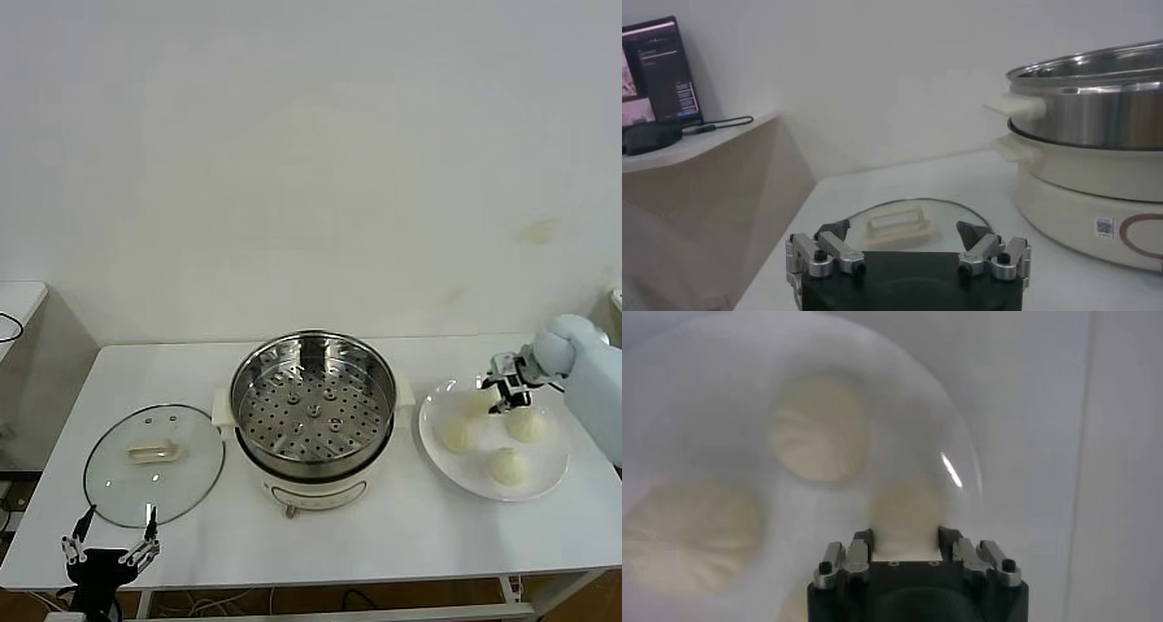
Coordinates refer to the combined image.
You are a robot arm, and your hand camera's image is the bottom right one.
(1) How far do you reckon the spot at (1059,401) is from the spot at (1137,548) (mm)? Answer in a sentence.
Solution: The distance from the spot at (1059,401) to the spot at (1137,548) is 239 millimetres.
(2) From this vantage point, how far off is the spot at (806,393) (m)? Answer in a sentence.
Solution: The distance between the lens and the spot at (806,393) is 0.232 metres.
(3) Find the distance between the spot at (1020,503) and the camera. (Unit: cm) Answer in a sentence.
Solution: Relative to the camera, the spot at (1020,503) sits at a depth of 33.7 centimetres.
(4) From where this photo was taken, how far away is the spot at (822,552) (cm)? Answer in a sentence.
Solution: In camera coordinates, the spot at (822,552) has a depth of 24.7 centimetres.
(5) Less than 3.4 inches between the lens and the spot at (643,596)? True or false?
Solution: False.
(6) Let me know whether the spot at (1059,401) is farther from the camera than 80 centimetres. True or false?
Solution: False.
